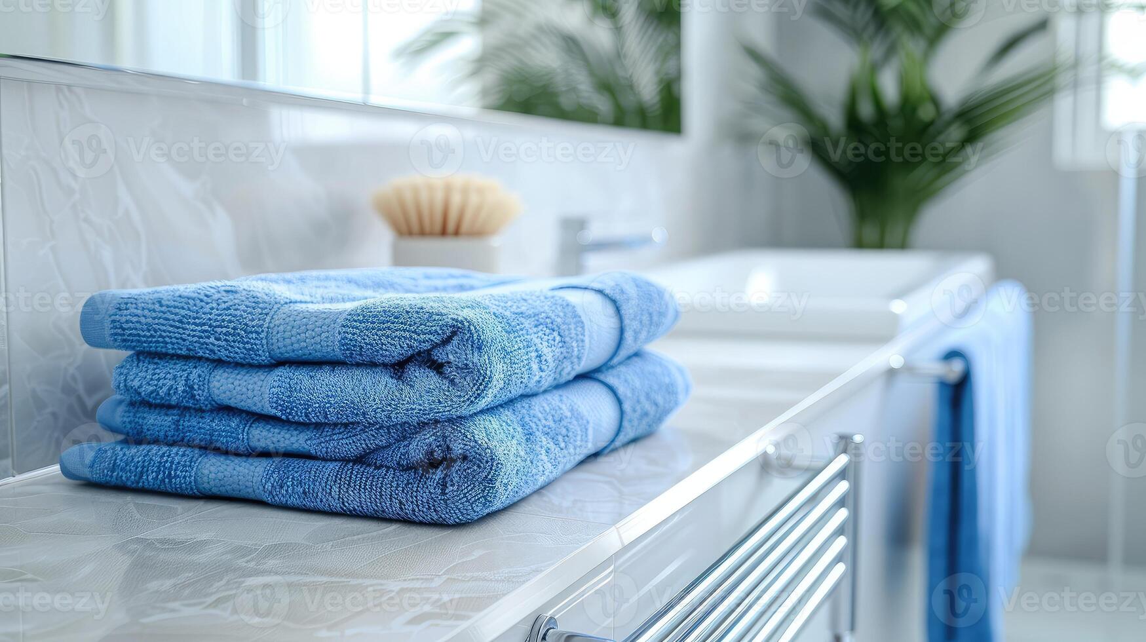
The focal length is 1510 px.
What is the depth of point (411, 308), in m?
0.85
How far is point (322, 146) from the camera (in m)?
1.18
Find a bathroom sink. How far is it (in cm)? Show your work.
Position in the image: (823, 290)
Endpoints: (654, 280), (991, 280)
Apparent span = 991 - 654 = 337 px
Physical span ≈ 37.9 cm
Depth = focal length * physical span / apparent span = 1510 * 37.9 / 337 = 169.8 cm
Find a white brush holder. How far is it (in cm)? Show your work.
Position in the image: (448, 252)
Endpoints: (394, 250), (500, 253)
Apparent span = sqrt((500 - 394)^2 + (253 - 250)^2) = 106 px
Physical span ≈ 8.3 cm
Depth = focal length * physical span / apparent span = 1510 * 8.3 / 106 = 118.2 cm
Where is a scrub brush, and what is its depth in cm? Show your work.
Position in the image: (446, 206)
Endpoints: (374, 204), (520, 207)
Apparent span = sqrt((520 - 374)^2 + (207 - 204)^2) = 146 px
Physical span ≈ 11.6 cm
Depth = focal length * physical span / apparent span = 1510 * 11.6 / 146 = 120.0 cm
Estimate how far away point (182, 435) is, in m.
0.90
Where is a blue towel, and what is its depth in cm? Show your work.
Position in the image: (390, 458)
Endpoints: (69, 476), (683, 398)
Apparent span = sqrt((683 - 69)^2 + (476 - 398)^2) = 619 px
Physical span ≈ 36.2 cm
Depth = focal length * physical span / apparent span = 1510 * 36.2 / 619 = 88.3 cm
